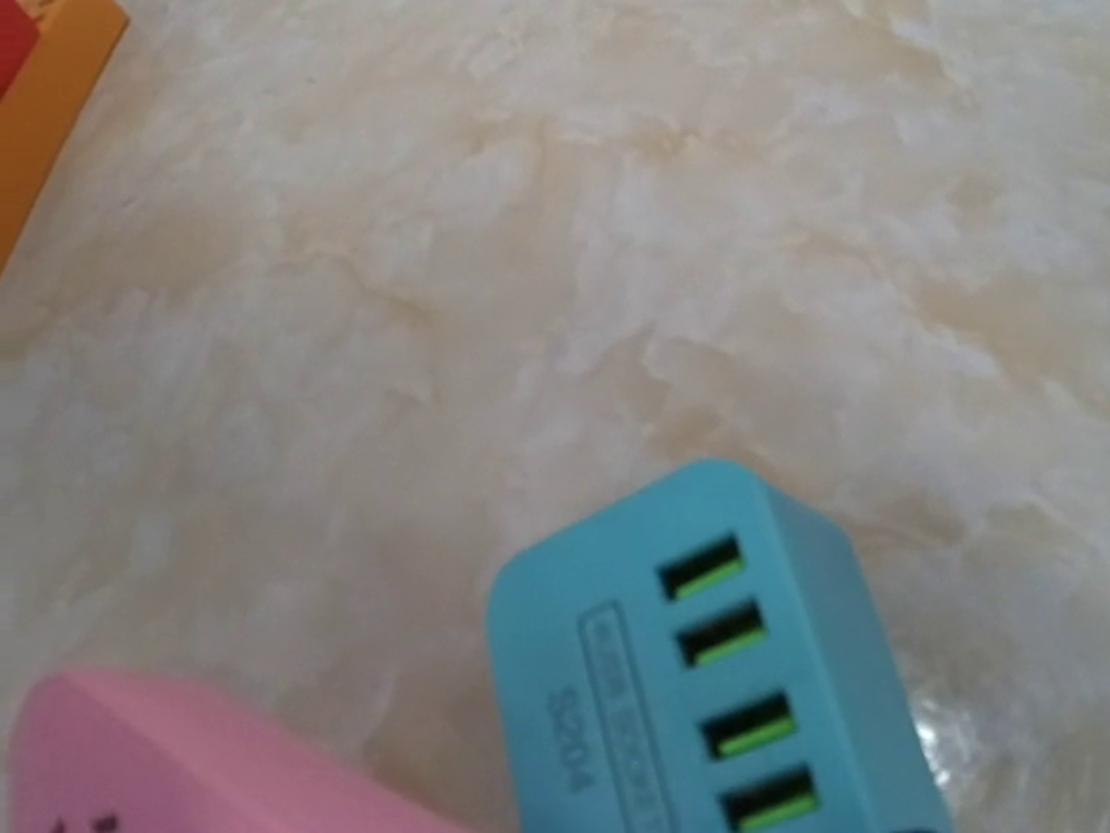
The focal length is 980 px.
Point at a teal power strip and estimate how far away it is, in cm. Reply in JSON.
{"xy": [698, 680], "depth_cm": 12.1}
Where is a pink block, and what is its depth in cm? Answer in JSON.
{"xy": [118, 751], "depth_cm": 12.5}
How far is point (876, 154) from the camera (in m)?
0.213
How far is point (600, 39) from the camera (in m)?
0.265
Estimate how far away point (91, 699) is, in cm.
13.3
